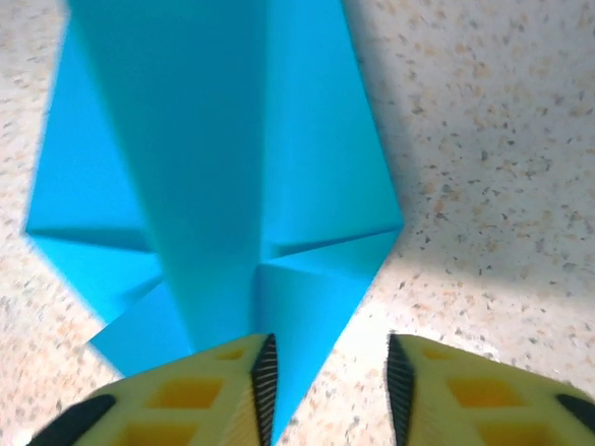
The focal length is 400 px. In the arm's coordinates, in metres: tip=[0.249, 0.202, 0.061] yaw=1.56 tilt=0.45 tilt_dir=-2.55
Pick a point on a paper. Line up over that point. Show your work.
Paper: at (215, 206)
Where the gripper would land: (367, 293)
Offset right in the picture ≈ -0.047 m
Offset up in the picture ≈ 0.031 m
Picture right, in the arm's axes = (cos(yaw), sin(yaw)) = (cos(1.56), sin(1.56)) = (0.011, 1.000)
Picture up, in the arm's axes = (-sin(yaw), cos(yaw)) = (-1.000, 0.011)
Move = offset right · picture right + offset up · picture up = -0.047 · (0.011, 1.000) + 0.031 · (-1.000, 0.011) = (-0.032, -0.047) m
New position = tip + move = (0.249, 0.202) + (-0.032, -0.047) = (0.217, 0.155) m
Distance to move = √((-0.032)² + (-0.047)²) = 0.057 m
Lined up to begin with (within 0.02 m)? 0.057 ≥ 0.02, so no
